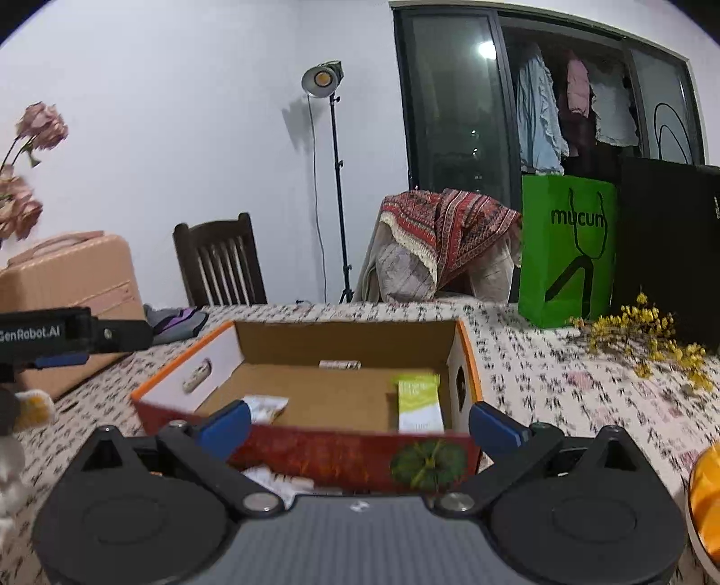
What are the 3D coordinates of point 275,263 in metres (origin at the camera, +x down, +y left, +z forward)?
(-0.289, 0.406, 1.535)

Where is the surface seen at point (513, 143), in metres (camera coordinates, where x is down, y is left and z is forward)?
(-1.076, -0.904, 1.628)

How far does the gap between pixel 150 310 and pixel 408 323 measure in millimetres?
549

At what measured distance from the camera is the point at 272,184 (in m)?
1.464

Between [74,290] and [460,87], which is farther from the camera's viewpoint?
[460,87]

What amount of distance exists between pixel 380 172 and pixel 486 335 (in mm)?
1510

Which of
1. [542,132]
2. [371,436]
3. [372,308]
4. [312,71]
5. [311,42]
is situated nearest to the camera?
[371,436]

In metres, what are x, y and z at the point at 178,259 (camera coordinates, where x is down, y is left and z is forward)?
(-0.197, 0.547, 0.888)

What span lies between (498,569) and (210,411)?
1.325ft

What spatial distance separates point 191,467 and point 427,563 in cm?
5.4

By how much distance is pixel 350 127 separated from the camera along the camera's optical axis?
1.632 metres

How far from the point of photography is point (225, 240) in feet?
3.550

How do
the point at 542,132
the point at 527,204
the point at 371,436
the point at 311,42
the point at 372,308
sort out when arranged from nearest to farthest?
1. the point at 371,436
2. the point at 527,204
3. the point at 372,308
4. the point at 311,42
5. the point at 542,132

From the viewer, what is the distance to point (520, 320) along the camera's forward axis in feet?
1.891

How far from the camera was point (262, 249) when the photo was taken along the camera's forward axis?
1412mm

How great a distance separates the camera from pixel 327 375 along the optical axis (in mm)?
444

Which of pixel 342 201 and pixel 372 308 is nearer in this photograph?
pixel 372 308

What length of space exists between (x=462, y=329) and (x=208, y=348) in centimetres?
32.4

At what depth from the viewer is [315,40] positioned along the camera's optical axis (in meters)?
1.459

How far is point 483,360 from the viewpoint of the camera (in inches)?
17.72

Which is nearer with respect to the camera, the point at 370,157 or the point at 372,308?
the point at 372,308

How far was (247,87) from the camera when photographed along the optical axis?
114.0 cm

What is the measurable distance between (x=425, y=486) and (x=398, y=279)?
0.951 meters
